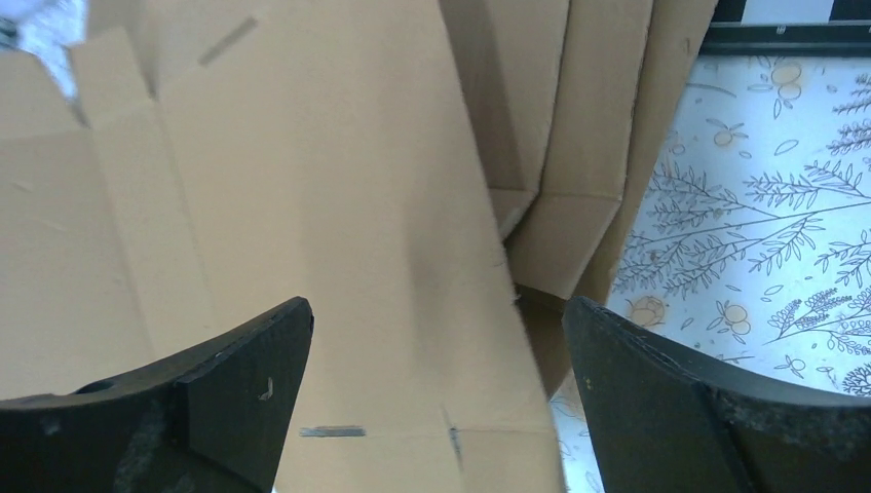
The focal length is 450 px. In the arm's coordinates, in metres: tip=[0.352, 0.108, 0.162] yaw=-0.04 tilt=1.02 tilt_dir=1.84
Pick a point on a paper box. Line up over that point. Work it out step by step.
Paper box: pixel (252, 175)
Spot straight below the gripper: (499, 299)
Offset right in the picture ~ -0.162 m
Offset up in the picture ~ 0.077 m
Picture right, in the arm's axes = (cos(yaw), sin(yaw)) = (cos(-0.04), sin(-0.04)) = (0.999, -0.040)
Picture up, in the arm's axes = (-sin(yaw), cos(yaw)) = (0.040, 0.999)
Move = offset right * picture right + offset up * picture up = -0.162 * (0.999, -0.040) + 0.077 * (0.040, 0.999) = (-0.159, 0.083) m
Goal = tip + move = (0.352, 0.108) + (-0.159, 0.083) = (0.193, 0.191) m
Length of the move = sqrt((-0.159)**2 + 0.083**2) = 0.179 m
Lined up before the move (within 0.02 m)? 0.179 >= 0.02, so no
